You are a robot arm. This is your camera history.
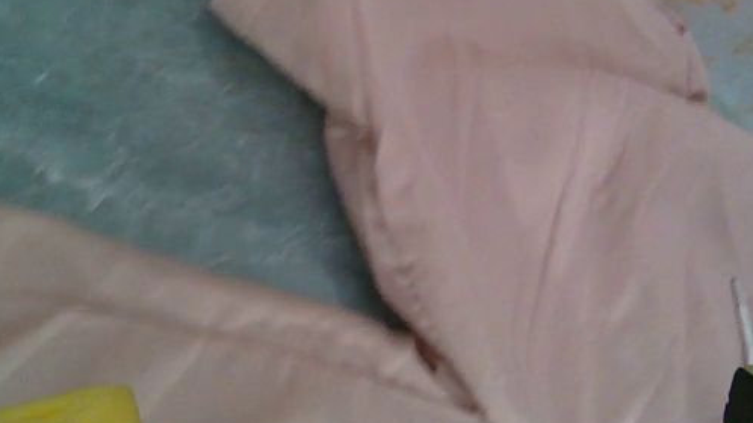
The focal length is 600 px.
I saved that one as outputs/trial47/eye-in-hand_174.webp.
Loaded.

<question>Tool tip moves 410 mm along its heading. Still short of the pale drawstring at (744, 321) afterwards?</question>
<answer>No</answer>
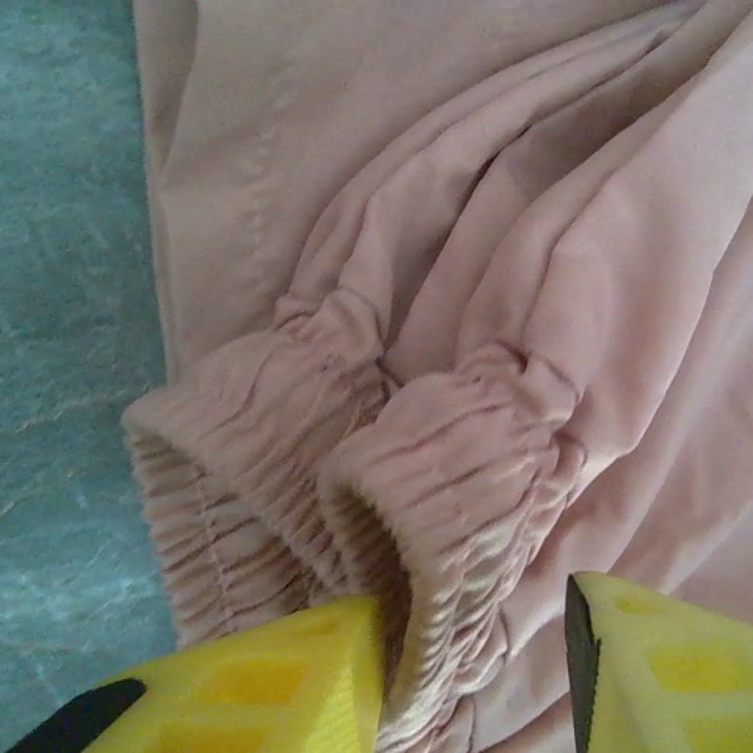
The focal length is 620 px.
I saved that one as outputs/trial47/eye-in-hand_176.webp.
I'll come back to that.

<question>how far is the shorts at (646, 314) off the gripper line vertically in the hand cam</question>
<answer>Up 31 mm</answer>
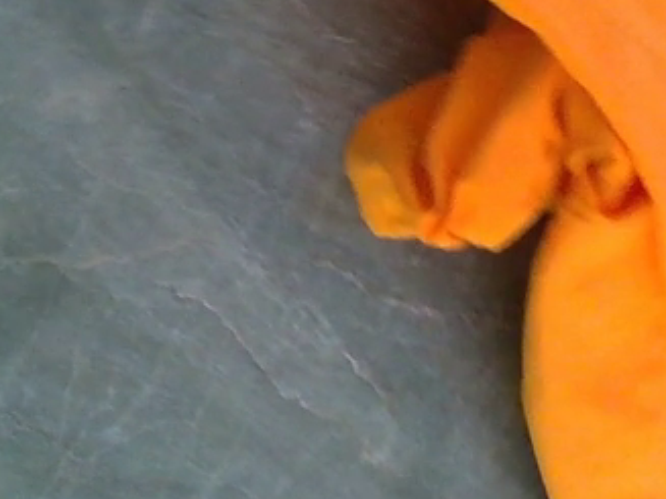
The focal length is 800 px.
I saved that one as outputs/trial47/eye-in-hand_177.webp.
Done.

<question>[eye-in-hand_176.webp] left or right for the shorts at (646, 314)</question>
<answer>Right</answer>
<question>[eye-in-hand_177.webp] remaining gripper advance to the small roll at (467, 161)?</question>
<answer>Approximately 145 mm</answer>
